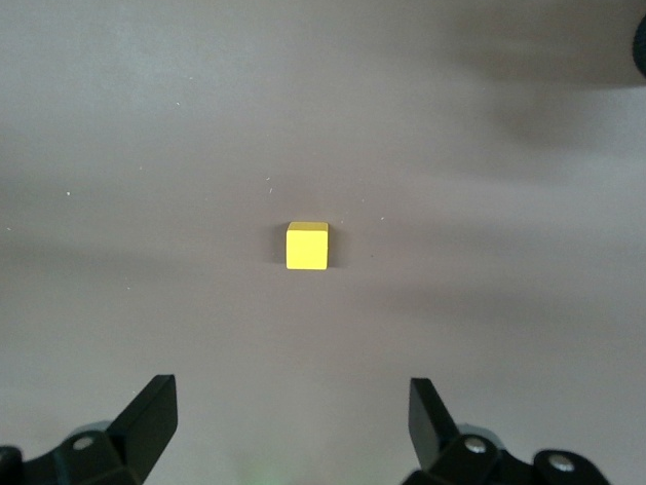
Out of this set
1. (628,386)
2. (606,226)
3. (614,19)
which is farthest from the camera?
(628,386)

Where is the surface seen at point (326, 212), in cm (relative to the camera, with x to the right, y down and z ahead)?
(0.4, -3.9, 51.9)

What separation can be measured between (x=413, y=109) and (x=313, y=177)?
0.147 m

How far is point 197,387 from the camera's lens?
23.47 inches

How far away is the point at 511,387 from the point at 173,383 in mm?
567

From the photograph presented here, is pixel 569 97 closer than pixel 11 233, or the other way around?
pixel 569 97

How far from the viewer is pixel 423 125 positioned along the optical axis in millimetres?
486

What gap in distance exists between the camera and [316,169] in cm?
50.4

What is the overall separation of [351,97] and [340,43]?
61mm

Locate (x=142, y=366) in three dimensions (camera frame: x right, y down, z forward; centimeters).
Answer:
(-26.9, 18.4, 58.8)

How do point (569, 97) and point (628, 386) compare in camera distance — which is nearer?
point (569, 97)

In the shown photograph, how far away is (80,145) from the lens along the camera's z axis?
0.502 meters

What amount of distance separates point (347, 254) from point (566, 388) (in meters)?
0.387

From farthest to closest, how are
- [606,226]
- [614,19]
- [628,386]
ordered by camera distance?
[628,386] > [606,226] > [614,19]

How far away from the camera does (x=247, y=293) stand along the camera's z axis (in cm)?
55.2

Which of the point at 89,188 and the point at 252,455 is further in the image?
the point at 252,455

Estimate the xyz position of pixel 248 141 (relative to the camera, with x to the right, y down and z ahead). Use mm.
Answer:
(-94, -126, 496)

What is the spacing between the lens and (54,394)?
60.5 cm

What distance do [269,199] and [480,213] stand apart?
0.273 meters

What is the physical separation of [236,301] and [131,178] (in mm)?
213

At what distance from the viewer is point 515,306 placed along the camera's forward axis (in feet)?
1.799

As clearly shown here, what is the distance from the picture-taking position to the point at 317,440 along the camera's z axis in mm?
618

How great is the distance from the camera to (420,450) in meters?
0.130
